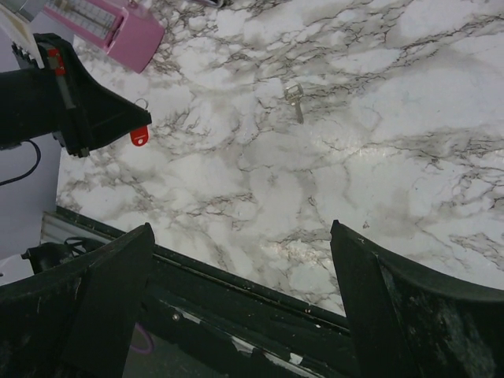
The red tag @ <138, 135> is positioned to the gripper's left.
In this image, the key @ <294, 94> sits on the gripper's right.
